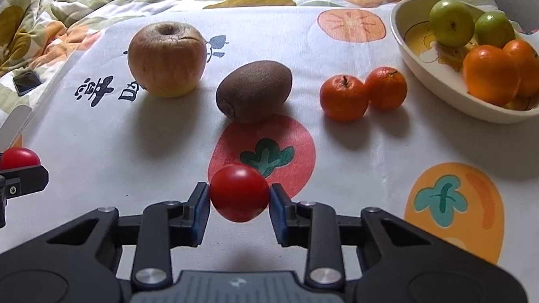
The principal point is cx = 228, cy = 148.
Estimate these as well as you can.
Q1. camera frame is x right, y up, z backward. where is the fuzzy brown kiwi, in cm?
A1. (1.3, 2.1, -22.2)

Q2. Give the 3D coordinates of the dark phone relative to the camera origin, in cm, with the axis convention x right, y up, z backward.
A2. (-62.1, 11.1, -72.0)

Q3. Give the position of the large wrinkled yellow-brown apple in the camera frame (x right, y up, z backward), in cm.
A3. (-5.6, 5.0, -23.6)

